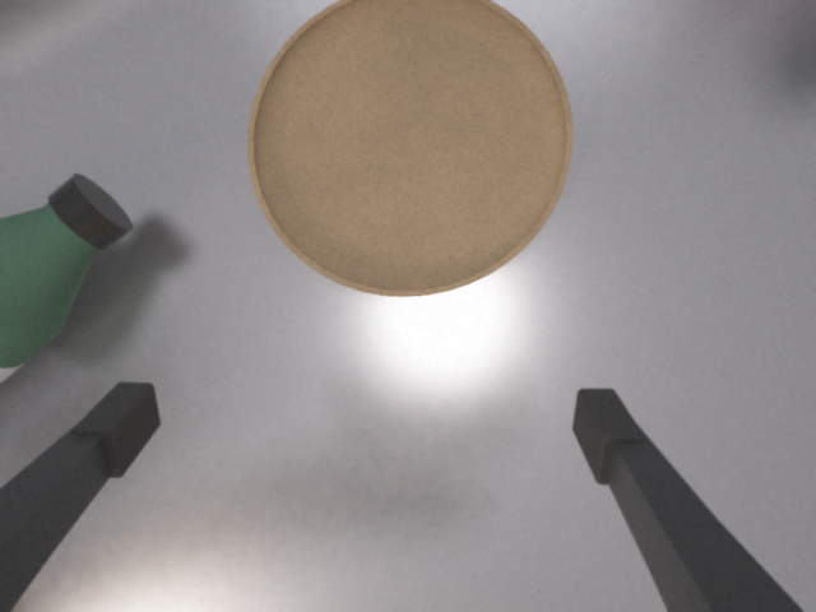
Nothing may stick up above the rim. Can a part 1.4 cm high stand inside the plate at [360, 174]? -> Nope
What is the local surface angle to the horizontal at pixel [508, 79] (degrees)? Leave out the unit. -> 0
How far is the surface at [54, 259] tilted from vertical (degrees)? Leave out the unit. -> 36
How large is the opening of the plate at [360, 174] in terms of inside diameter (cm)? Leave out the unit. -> 13.7
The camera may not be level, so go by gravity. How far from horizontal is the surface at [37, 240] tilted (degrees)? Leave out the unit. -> 28
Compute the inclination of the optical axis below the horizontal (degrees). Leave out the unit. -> 83
